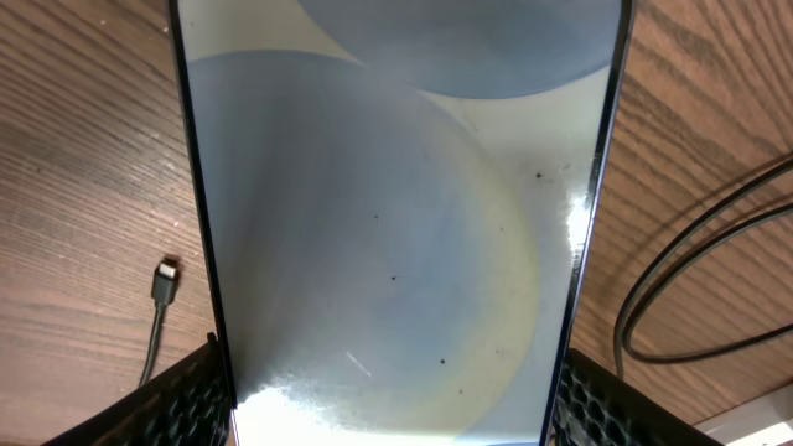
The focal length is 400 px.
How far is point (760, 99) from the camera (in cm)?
17.5
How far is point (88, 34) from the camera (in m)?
0.137
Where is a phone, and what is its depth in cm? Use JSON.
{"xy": [398, 122], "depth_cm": 6.9}
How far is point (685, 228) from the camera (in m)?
0.221
